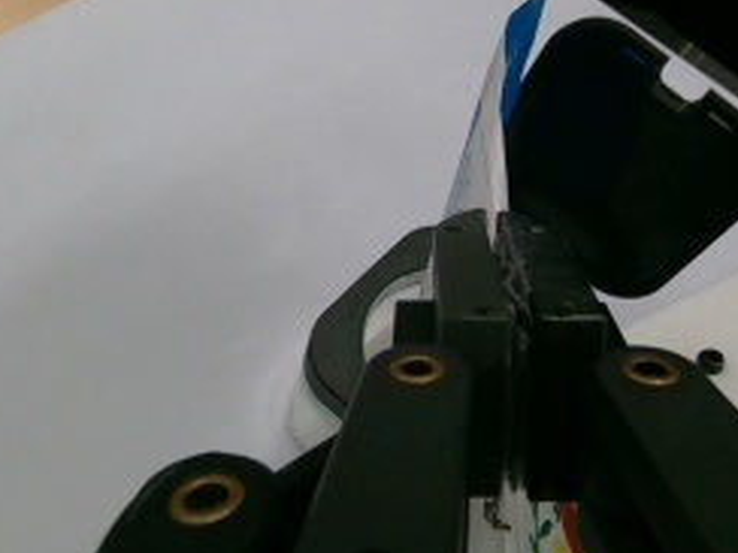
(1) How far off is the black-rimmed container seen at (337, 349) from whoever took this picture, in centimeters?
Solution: roughly 19.8 centimeters
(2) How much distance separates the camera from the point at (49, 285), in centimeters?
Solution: roughly 27.5 centimeters
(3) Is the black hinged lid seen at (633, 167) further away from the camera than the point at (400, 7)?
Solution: no
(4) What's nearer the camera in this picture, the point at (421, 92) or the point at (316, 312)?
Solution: the point at (316, 312)
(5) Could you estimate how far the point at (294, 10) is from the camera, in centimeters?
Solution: roughly 37.3 centimeters
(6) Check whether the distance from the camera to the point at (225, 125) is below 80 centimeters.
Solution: yes
